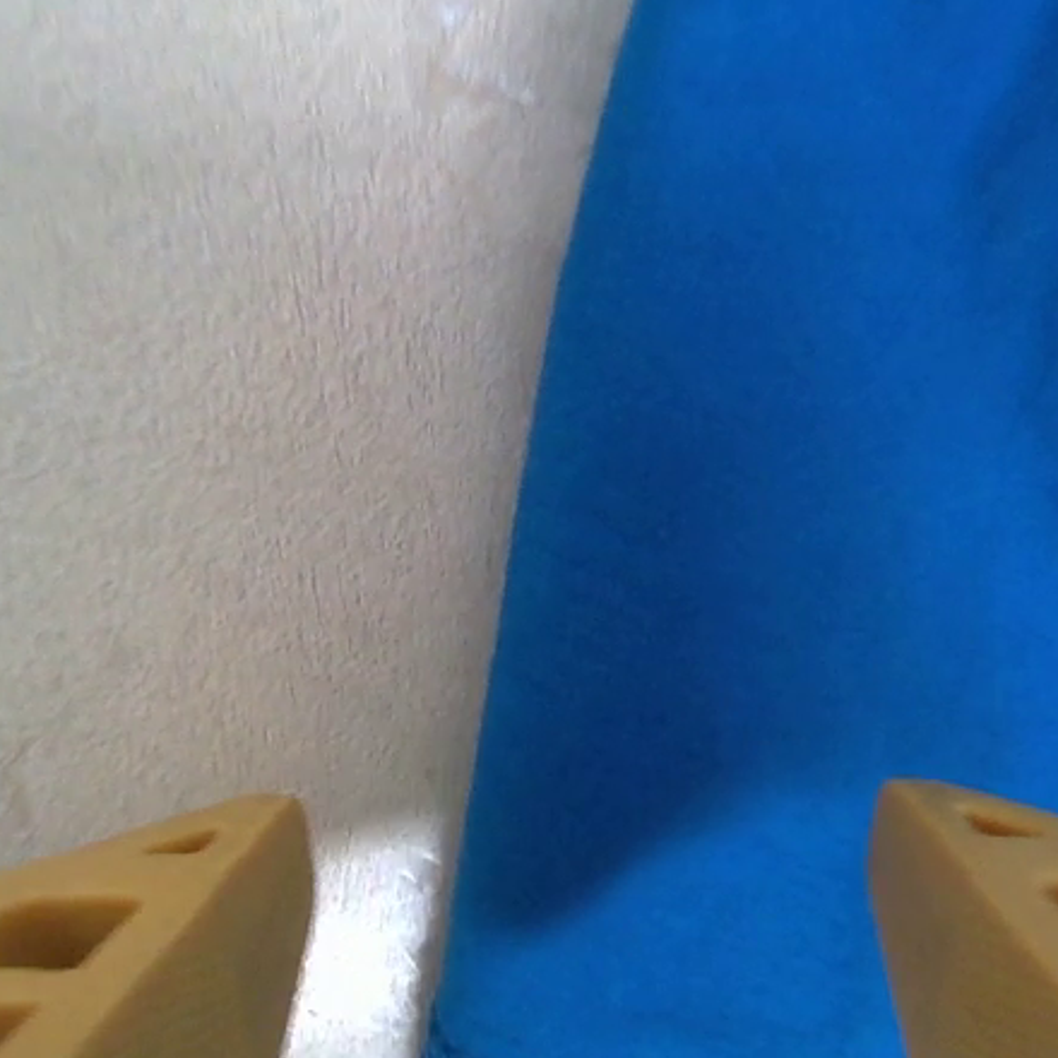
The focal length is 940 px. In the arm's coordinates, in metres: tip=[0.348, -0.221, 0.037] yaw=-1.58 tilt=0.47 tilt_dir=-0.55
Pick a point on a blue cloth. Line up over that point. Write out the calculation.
Blue cloth: at (938, 467)
Where the gripper would land: (550, 776)
Gap right in the image: about 0.049 m
Gap up in the image: about 0.035 m
Image right, in the arm's axes = (cos(yaw), sin(yaw)) = (cos(-1.58), sin(-1.58)) = (-0.009, -1.000)
Image up, in the arm's axes = (-sin(yaw), cos(yaw)) = (1.000, -0.009)
Move = gap right * image right + gap up * image up = 0.049 * (-0.009, -1.000) + 0.035 * (1.000, -0.009) = (0.035, -0.049) m
New position = tip + move = (0.348, -0.221) + (0.035, -0.049) = (0.383, -0.270) m
Length of the move = sqrt(0.035^2 + (-0.049)^2) = 0.060 m
Lined up before the move (within 0.02 m)? 0.060 >= 0.02, so no
